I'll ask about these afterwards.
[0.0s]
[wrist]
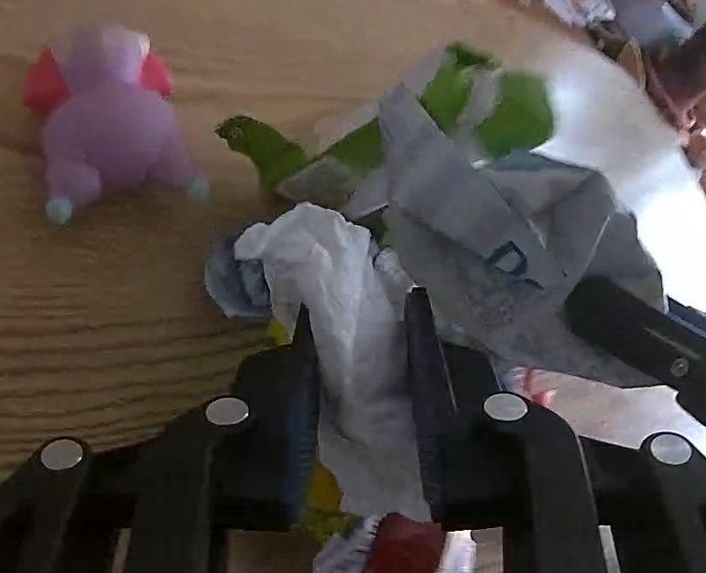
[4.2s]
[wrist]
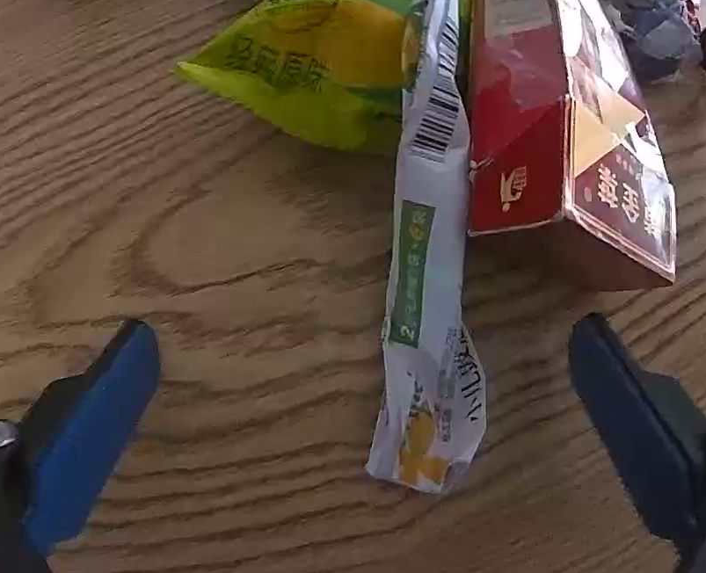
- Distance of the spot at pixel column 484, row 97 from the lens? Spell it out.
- Eleven centimetres
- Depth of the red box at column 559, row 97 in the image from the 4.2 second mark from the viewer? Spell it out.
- Ten centimetres
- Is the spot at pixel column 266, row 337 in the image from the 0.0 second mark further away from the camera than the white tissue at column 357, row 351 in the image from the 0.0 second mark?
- Yes
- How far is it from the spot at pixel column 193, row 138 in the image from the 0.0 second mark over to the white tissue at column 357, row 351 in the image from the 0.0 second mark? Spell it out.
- Fifteen centimetres
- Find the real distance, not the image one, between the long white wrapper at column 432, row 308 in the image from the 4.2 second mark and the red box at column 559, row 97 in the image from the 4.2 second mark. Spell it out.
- Five centimetres
